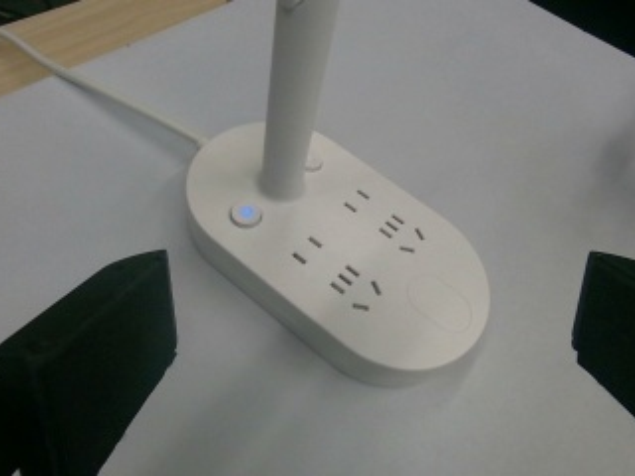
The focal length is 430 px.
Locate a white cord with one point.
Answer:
(62, 76)

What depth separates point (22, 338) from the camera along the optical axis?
6.3cm

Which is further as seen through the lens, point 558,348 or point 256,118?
point 256,118

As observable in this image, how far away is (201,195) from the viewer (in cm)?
22.5

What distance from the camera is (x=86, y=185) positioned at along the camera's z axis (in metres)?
0.25

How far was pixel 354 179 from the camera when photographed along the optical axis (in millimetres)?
248

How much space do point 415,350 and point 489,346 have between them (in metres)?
0.07

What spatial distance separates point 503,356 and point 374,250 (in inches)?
3.78

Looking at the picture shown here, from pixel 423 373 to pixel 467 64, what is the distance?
0.30m

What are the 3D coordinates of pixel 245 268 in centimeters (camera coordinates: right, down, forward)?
(-3.5, 1.5, 21.1)

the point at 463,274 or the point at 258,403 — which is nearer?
the point at 258,403

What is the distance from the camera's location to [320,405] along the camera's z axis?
0.679 ft

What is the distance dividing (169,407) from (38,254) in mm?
107

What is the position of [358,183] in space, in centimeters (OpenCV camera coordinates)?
(2.4, -3.1, 24.7)

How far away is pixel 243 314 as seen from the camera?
22.5cm

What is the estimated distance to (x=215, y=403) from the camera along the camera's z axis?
200 mm

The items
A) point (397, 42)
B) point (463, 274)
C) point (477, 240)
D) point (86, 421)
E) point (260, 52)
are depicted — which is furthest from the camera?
point (397, 42)

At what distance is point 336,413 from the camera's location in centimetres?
20.6
